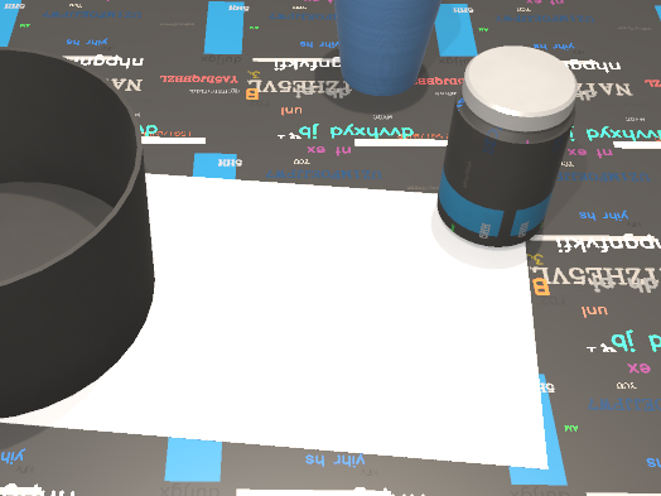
farther one between the jar seen at x=506, y=145 and the cup seen at x=386, y=24 - The cup.
more distant: the surface at x=590, y=375 or the surface at x=404, y=28 - The surface at x=404, y=28.
camera range gap the surface at x=56, y=152 over the surface at x=360, y=431 - 0.091 metres.
direct distance the cup seen at x=386, y=24–the jar seen at x=506, y=145 - 0.162 metres.
which farther the surface at x=73, y=39 vs the surface at x=115, y=327 - The surface at x=73, y=39.
